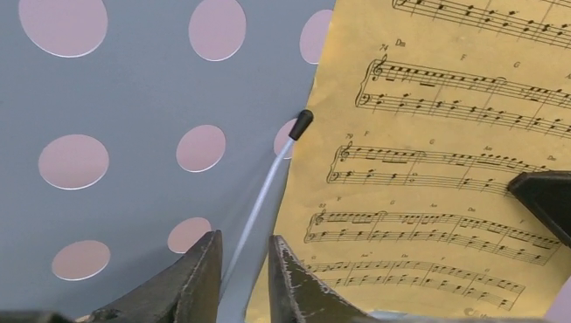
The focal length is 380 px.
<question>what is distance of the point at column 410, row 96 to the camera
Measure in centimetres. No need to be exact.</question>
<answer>Somewhere near 17 centimeters.</answer>
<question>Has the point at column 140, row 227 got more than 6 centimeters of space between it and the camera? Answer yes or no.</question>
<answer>Yes.</answer>
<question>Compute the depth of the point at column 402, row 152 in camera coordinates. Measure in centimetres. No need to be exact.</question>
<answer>Depth: 19 centimeters.</answer>
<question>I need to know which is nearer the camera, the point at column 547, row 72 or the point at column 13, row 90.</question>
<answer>It looks like the point at column 13, row 90 is nearer.</answer>
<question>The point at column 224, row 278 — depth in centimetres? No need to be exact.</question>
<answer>Approximately 19 centimeters.</answer>
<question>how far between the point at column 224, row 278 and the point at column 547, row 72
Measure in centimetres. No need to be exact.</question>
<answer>Estimated: 18 centimeters.</answer>
